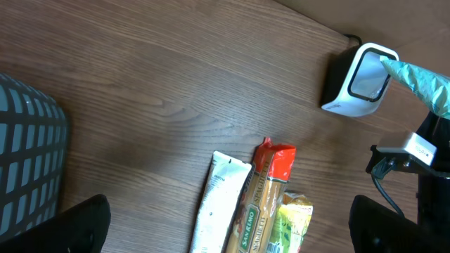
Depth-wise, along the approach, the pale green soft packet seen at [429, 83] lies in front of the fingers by 221 mm.
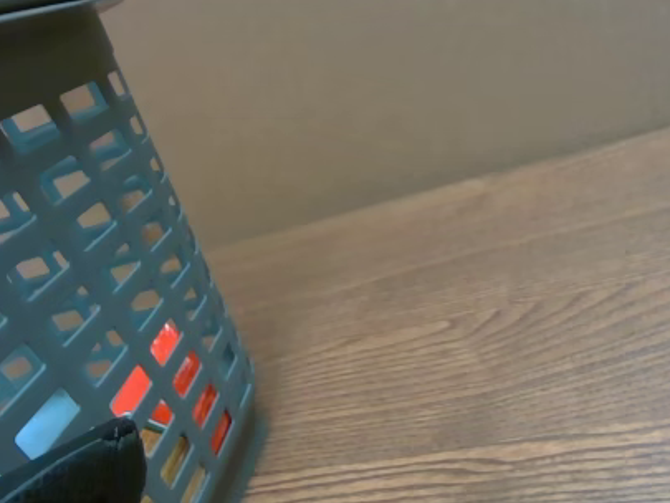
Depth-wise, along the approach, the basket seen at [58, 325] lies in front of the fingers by 103 mm.
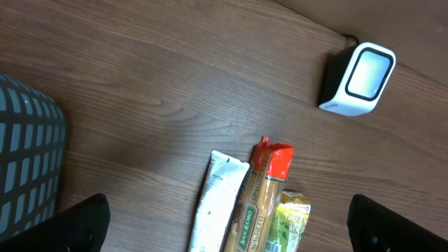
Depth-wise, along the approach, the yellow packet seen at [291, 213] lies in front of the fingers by 231 mm.
